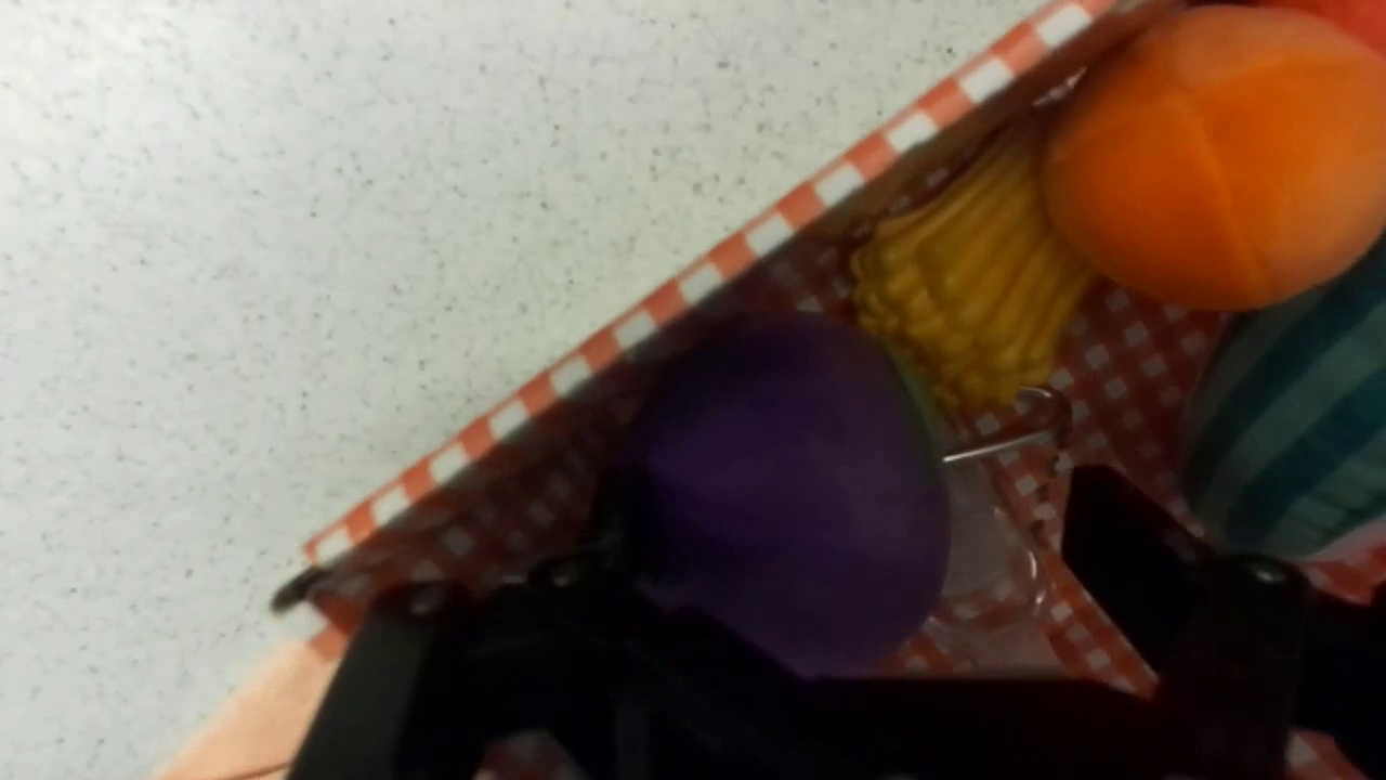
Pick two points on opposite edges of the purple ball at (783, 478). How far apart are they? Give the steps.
Real size: about 6.5 cm
Edges: (642, 408), (946, 560)
Apparent size = sqrt((946 - 642)^2 + (560 - 408)^2) = 340 px
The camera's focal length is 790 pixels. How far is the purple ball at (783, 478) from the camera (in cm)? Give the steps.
Depth = focal length * real size / apparent size = 790 * 6.5 / 340 = 15.1 cm
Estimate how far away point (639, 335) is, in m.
0.106
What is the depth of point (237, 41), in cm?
18.2
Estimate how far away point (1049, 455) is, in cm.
20.7
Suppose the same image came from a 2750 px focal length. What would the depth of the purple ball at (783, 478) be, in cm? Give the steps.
Depth = focal length * real size / apparent size = 2750 * 6.5 / 340 = 52.6 cm
